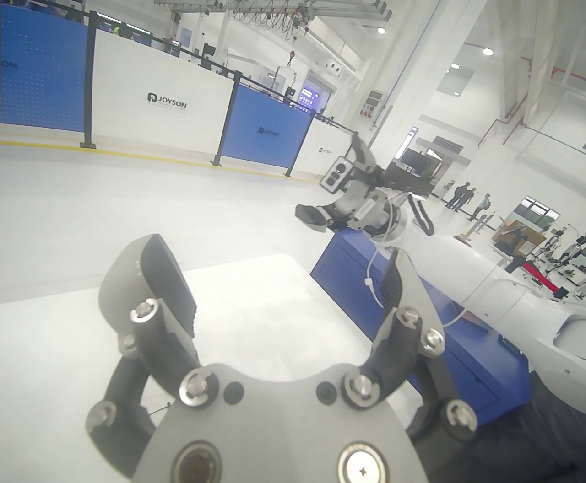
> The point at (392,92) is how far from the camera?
Approximately 374 cm.
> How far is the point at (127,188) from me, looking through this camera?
Approximately 190 cm.
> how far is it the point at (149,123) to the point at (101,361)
Approximately 286 cm.
